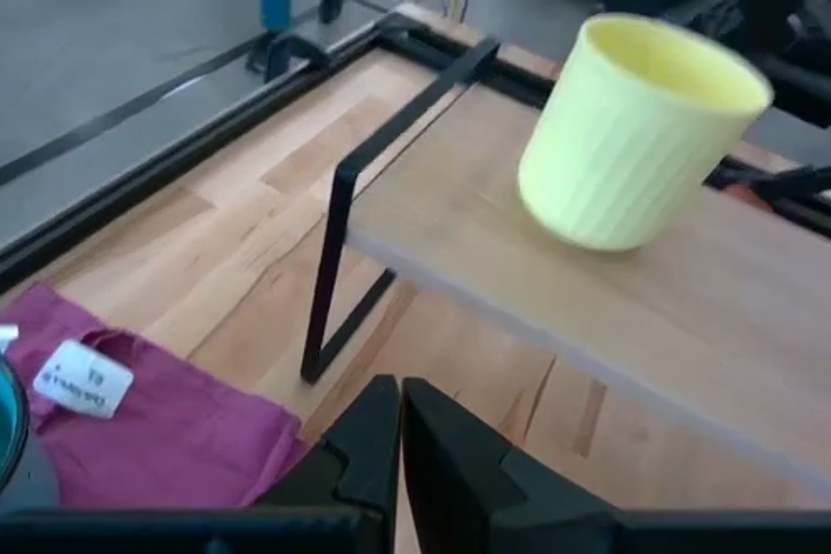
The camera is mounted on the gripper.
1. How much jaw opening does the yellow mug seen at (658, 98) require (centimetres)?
Close to 8.0 cm.
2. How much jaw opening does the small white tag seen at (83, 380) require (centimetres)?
Close to 3.8 cm.
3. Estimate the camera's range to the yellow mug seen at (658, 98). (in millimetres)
220 mm, roughly.
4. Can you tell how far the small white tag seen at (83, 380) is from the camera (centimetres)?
34.7 cm.
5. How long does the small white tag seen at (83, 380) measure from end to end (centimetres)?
Looks like 5.6 cm.
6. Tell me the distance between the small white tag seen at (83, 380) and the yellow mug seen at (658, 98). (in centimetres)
Estimated: 35.2 cm.
